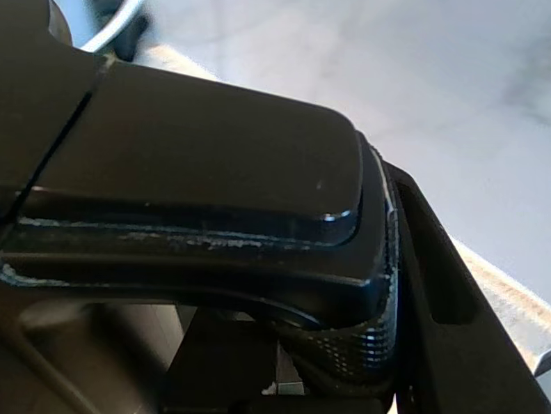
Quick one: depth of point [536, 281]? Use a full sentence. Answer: Measured from the camera, point [536, 281] is 0.331 meters away.
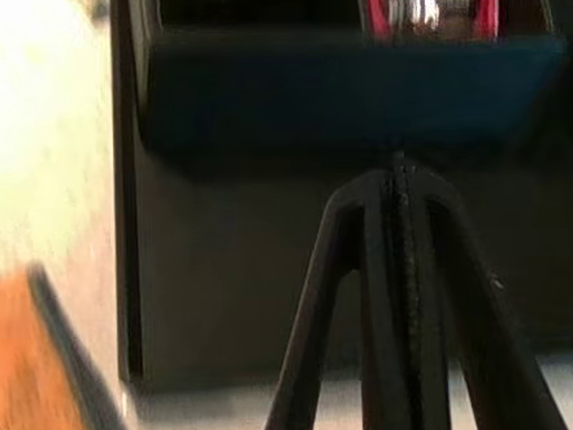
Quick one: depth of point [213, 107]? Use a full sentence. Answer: Measured from the camera, point [213, 107] is 0.312 meters away.
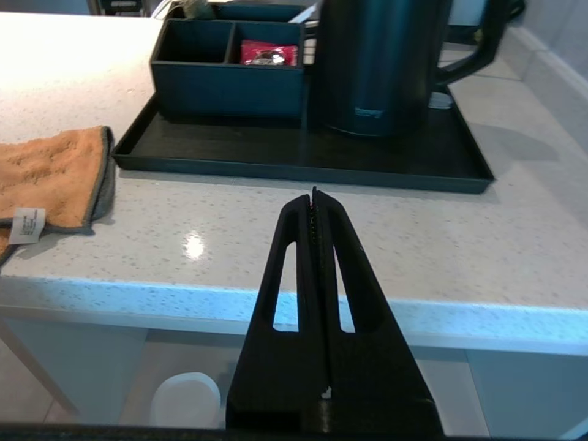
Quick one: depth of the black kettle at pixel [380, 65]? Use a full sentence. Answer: Measured from the camera, the black kettle at pixel [380, 65] is 0.377 meters away.
